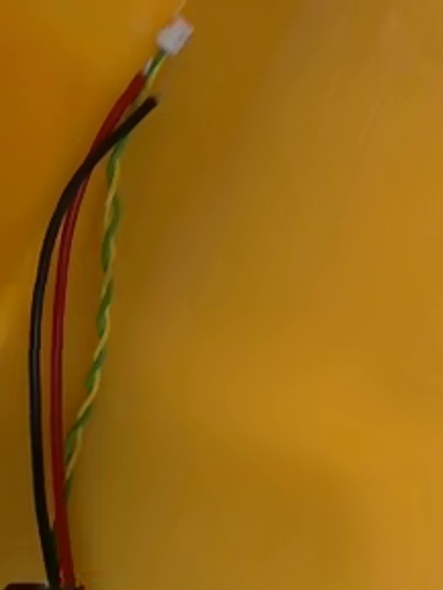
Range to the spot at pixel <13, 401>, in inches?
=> It's roughly 5.9 in from the lens.
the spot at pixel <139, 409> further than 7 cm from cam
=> yes
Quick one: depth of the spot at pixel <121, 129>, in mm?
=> Estimated at 136 mm.
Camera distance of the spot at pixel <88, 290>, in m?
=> I'd estimate 0.143 m.
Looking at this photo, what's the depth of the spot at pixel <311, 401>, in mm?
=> Roughly 136 mm from the viewpoint.
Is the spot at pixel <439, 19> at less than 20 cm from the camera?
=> yes
